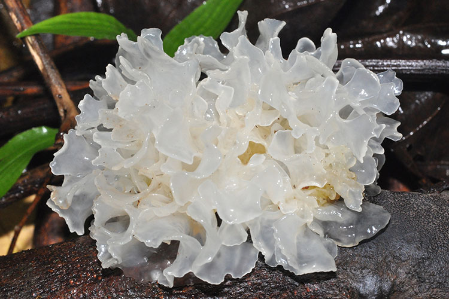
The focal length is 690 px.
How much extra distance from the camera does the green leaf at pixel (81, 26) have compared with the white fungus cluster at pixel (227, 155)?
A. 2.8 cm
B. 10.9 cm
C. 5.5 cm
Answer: C.
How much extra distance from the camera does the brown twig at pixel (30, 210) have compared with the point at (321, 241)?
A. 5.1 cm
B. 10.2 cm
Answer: A.
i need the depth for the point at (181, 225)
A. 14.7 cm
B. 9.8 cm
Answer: A.
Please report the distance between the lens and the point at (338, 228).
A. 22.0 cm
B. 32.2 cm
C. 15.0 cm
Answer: C.
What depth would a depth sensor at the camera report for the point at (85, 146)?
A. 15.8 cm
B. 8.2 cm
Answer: A.
